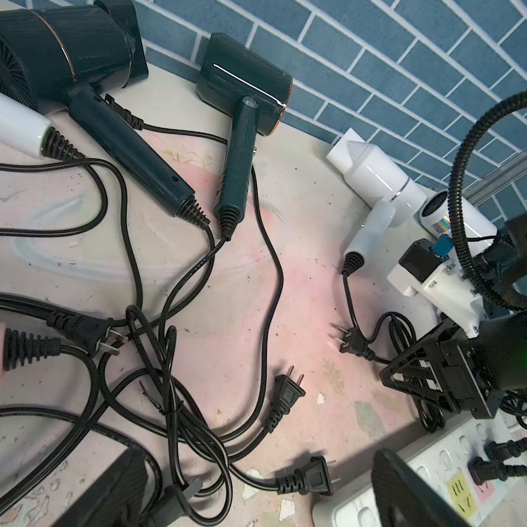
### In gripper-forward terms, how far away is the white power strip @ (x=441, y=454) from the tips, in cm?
12.8 cm

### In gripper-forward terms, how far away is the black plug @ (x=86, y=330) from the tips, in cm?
10.7 cm

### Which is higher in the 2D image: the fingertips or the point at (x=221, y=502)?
The fingertips

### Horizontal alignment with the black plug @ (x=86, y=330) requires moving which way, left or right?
Left

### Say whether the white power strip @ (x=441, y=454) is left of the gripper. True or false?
False

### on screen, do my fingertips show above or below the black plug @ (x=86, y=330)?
Below

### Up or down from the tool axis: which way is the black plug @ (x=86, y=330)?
Down

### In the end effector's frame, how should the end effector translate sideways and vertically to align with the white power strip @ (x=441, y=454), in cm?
18.1 cm right; 18.8 cm down

